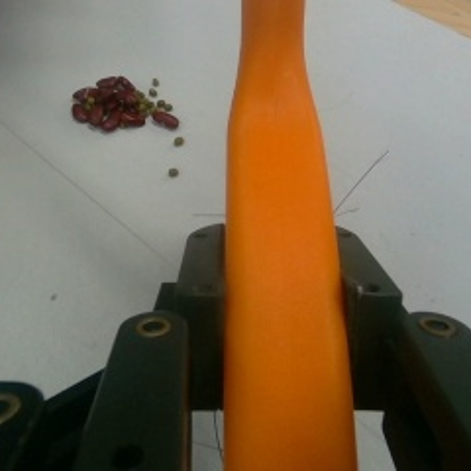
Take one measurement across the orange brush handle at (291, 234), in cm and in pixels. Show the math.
Actual size ≈ 2.2 cm
Opposite edges: (227, 238), (335, 233)
Size in pixels = √((335 - 227)² + (238 - 233)²) = 108 px
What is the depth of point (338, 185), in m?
0.239
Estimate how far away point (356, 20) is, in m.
0.329
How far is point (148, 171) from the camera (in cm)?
23.4
